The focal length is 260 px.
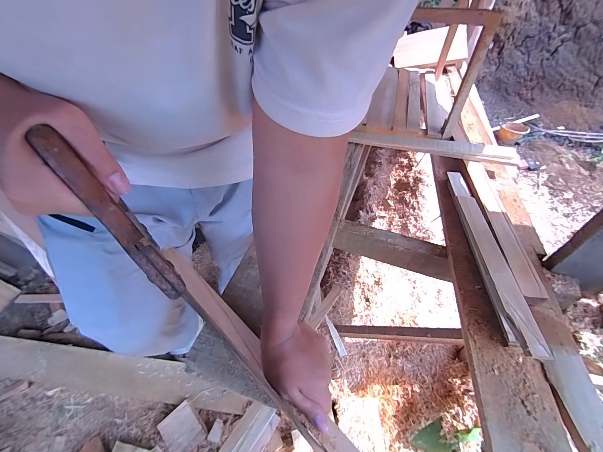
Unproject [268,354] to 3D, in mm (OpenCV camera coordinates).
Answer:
(-45, 172, 342)

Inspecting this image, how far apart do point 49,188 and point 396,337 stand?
2.491ft

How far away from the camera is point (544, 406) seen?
0.334m

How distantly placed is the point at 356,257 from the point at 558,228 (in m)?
1.762

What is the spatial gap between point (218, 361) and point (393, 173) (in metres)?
1.194

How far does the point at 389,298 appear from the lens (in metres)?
0.942

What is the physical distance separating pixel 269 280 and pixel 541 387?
396 mm

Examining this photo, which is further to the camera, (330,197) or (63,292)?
(63,292)

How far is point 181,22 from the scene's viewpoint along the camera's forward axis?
164mm

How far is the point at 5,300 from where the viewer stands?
109.7cm

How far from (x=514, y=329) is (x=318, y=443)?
315 mm

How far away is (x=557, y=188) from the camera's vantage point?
203.4 cm

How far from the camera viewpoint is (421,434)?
686 millimetres

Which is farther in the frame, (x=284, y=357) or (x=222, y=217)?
(x=222, y=217)

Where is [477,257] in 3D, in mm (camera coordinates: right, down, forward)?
(319, 58, 468)

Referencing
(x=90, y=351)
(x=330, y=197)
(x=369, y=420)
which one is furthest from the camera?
(x=90, y=351)

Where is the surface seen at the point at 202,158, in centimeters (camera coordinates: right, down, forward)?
(-14.8, -10.1, 38.5)

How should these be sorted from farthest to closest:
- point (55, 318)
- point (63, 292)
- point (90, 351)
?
1. point (55, 318)
2. point (90, 351)
3. point (63, 292)

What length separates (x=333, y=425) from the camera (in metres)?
0.330

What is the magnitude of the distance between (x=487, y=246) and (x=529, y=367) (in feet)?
0.645

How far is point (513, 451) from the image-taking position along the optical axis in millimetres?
306

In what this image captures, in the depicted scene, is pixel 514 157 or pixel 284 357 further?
pixel 514 157

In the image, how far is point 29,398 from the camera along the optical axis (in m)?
0.883
